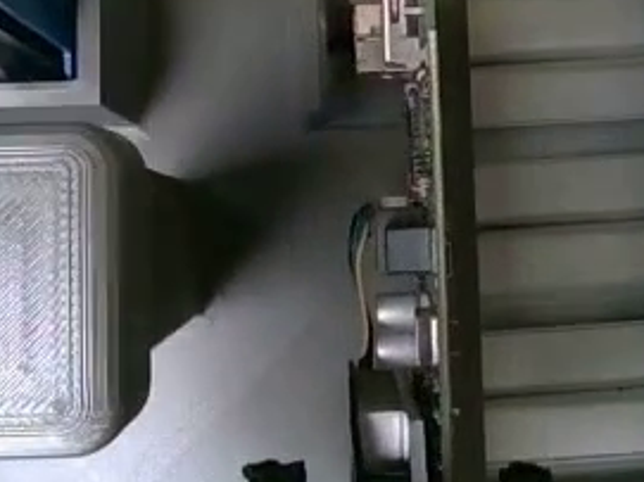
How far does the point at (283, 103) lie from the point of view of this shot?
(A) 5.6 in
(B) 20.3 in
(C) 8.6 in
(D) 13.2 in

C

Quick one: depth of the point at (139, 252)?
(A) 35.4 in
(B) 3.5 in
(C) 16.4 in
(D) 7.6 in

B

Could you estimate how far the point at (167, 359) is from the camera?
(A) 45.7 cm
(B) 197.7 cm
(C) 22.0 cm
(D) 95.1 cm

C

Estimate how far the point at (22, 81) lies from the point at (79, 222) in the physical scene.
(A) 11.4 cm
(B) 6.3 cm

A

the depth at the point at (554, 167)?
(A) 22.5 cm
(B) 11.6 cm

A

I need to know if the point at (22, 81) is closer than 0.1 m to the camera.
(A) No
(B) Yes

A

